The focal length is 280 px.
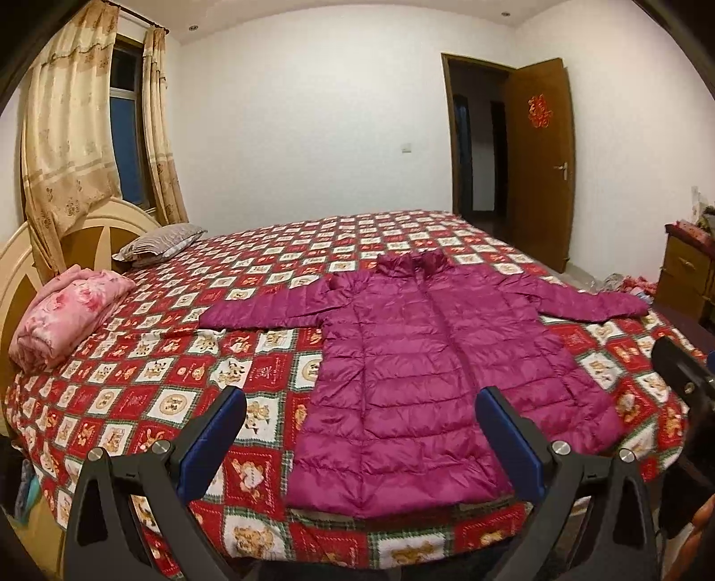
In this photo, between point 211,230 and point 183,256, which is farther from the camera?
point 211,230

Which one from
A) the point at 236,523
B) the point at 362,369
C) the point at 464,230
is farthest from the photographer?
the point at 464,230

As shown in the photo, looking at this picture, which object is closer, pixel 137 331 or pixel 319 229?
pixel 137 331

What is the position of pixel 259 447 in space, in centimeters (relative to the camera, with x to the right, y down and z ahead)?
(-12.5, 17.4, 29.6)

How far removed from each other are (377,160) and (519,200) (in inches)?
60.40

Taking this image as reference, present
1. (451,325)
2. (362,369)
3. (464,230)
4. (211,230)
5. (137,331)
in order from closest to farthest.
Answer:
(362,369) < (451,325) < (137,331) < (464,230) < (211,230)

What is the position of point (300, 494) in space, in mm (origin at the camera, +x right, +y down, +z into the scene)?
(-61, 190, 231)

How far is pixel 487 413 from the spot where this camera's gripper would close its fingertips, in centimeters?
6.2

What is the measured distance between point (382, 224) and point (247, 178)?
1486 mm

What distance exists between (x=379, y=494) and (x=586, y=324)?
0.516 meters

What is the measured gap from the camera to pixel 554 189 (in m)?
1.798

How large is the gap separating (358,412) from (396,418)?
1.87 inches

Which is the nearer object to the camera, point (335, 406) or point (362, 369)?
point (335, 406)

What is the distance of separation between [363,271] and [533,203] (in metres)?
2.404

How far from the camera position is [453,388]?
339mm

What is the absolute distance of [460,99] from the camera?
2.976 metres

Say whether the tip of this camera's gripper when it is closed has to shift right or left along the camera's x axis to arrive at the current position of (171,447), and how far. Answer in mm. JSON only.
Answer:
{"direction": "left", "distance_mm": 58}

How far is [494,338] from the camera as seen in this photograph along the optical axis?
0.420m

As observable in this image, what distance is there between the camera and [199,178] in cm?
191.2

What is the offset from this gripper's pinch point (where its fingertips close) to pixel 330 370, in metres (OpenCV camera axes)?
(-0.044, 0.055, 0.261)

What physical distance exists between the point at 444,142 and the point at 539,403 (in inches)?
97.49

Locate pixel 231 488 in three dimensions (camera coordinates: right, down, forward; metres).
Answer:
(-0.151, 0.210, 0.244)

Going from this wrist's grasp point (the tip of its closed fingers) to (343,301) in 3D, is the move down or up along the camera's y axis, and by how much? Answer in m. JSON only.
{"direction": "up", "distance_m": 0.047}

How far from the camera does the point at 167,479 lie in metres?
0.049

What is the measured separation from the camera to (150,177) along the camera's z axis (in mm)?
1380

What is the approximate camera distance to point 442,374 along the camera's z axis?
36.4 centimetres

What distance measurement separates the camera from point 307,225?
142.2 centimetres
